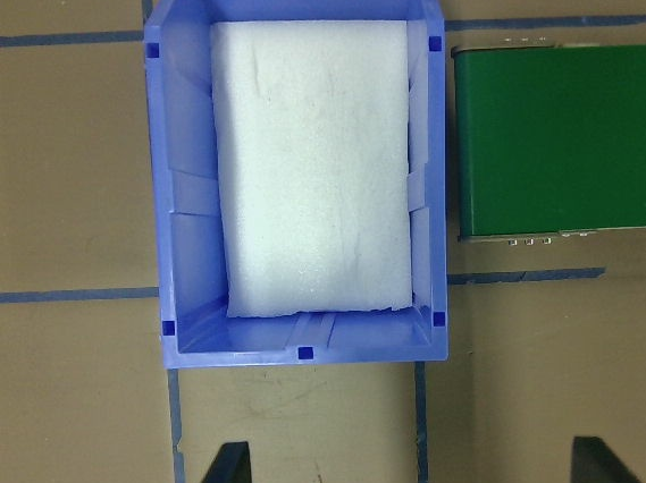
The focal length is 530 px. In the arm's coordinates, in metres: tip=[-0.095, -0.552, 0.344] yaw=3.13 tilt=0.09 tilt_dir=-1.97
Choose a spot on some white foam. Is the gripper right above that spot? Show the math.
White foam: pixel (311, 93)
Spot straight below the gripper: (373, 322)
Gap right in the picture ≈ -0.050 m
Gap up in the picture ≈ 0.198 m
Picture right, in the arm's axes = (cos(yaw), sin(yaw)) = (cos(3.13), sin(3.13)) = (-1.000, 0.012)
Picture up, in the arm's axes = (-sin(yaw), cos(yaw)) = (-0.012, -1.000)
Move = gap right × picture right + gap up × picture up = -0.050 × (-1.000, 0.012) + 0.198 × (-0.012, -1.000) = (0.048, -0.199) m
Goal = tip + move = (-0.095, -0.552) + (0.048, -0.199) = (-0.047, -0.751) m
Distance to move = √(0.048² + (-0.199)²) = 0.205 m
Lined up (within 0.02 m)? 0.205 ≥ 0.02, so no
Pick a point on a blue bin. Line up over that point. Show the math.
Blue bin: pixel (200, 337)
Spot straight below the gripper: (373, 322)
Gap right in the picture ≈ -0.135 m
Gap up in the picture ≈ -0.005 m
Picture right, in the arm's axes = (cos(yaw), sin(yaw)) = (cos(3.13), sin(3.13)) = (-1.000, 0.012)
Picture up, in the arm's axes = (-sin(yaw), cos(yaw)) = (-0.012, -1.000)
Move = gap right × picture right + gap up × picture up = -0.135 × (-1.000, 0.012) + (-0.005) × (-0.012, -1.000) = (0.135, 0.003) m
Goal = tip + move = (-0.095, -0.552) + (0.135, 0.003) = (0.040, -0.549) m
Distance to move = √(0.135² + 0.003²) = 0.135 m
Lined up before the move (within 0.02 m)? 0.135 ≥ 0.02, so no
